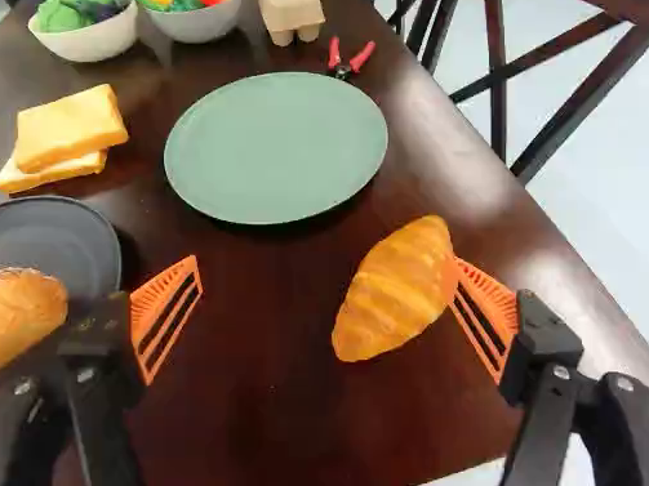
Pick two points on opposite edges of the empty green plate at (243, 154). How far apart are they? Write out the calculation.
Real size ~ 24.9 cm
Edges: (166, 170), (386, 126)
Size in pixels = sqrt((386 - 166)**2 + (170 - 126)**2) = 224 px
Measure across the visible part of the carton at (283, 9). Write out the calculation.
Real size ~ 9.7 cm
Edges: (260, 14), (320, 3)
Size in pixels = sqrt((320 - 260)**2 + (14 - 3)**2) = 61 px
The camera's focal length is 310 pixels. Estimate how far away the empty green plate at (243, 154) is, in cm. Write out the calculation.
Depth = focal length * real size / size in pixels = 310 * 24.9 / 224 = 34.5 cm
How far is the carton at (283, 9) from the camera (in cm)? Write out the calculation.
Depth = focal length * real size / size in pixels = 310 * 9.7 / 61 = 49.3 cm
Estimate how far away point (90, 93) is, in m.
0.39
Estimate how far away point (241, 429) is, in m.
0.20
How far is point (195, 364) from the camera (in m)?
0.23
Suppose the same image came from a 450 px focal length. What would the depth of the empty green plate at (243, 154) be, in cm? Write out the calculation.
Depth = focal length * real size / size in pixels = 450 * 24.9 / 224 = 50.0 cm
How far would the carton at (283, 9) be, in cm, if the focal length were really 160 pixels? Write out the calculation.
Depth = focal length * real size / size in pixels = 160 * 9.7 / 61 = 25.4 cm
